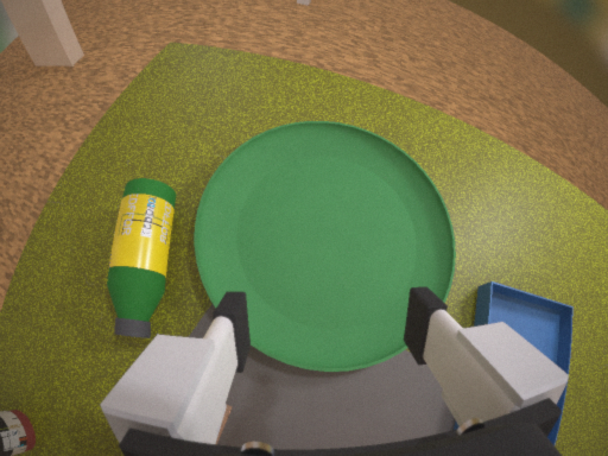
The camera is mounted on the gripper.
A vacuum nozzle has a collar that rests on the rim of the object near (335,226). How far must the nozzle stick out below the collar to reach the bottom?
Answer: Roughly 1.9 centimeters
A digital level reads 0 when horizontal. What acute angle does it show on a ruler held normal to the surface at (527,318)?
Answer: Roughly 90°
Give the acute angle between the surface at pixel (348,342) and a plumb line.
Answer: Roughly 71°
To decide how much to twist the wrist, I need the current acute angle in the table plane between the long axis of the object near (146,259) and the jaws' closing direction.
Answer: Roughly 89°
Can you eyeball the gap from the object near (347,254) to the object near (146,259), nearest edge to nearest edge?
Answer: Roughly 2.2 centimeters
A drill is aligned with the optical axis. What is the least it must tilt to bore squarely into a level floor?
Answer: Roughly 23°
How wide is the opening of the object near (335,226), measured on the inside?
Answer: Roughly 23.4 centimeters
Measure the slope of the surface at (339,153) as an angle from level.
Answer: Roughly 14°
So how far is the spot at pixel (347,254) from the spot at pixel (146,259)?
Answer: Roughly 16.9 centimeters
